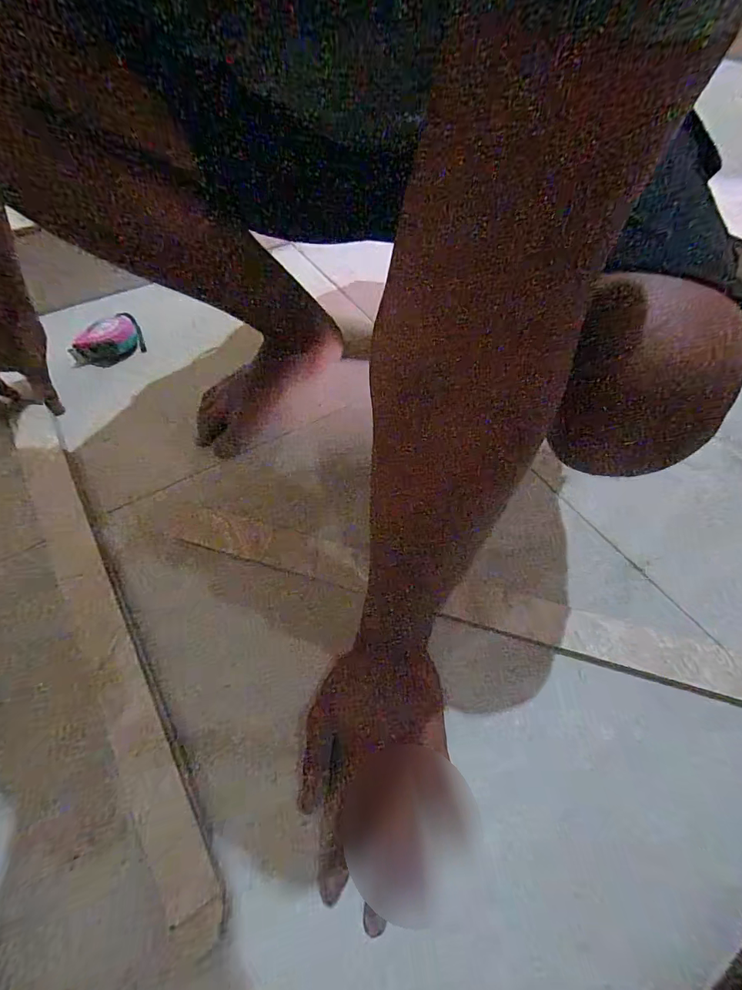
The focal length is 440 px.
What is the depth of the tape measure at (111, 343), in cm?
63.3
